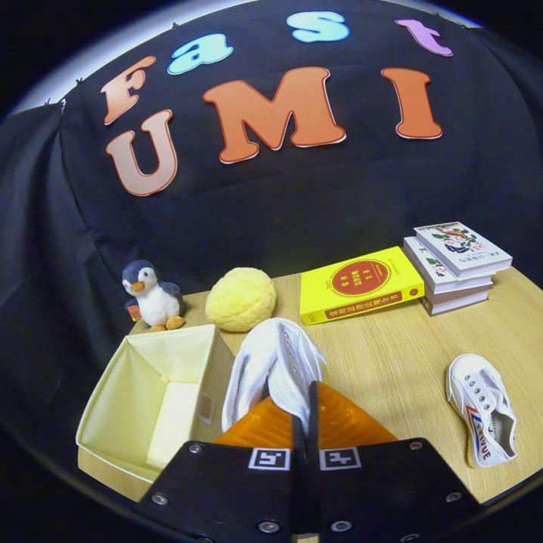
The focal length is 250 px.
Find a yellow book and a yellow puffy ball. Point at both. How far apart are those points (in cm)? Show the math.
Yellow book: pixel (360, 285), depth ≈ 51.0 cm
Yellow puffy ball: pixel (241, 298), depth ≈ 49.1 cm
Offset across the image ≈ 24.6 cm
Depth offset = 51.0 − 49.1 = 1.9 cm
Straight-line distance = √(offset across the image² + depth offset²) = √(24.6² + 1.9²) = 24.7 cm
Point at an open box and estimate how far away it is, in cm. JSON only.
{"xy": [145, 392], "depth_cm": 33.7}
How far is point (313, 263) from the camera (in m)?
0.775
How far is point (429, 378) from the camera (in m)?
0.332
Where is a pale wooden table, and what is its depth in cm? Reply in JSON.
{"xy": [403, 361], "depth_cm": 37.9}
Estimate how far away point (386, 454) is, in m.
0.060
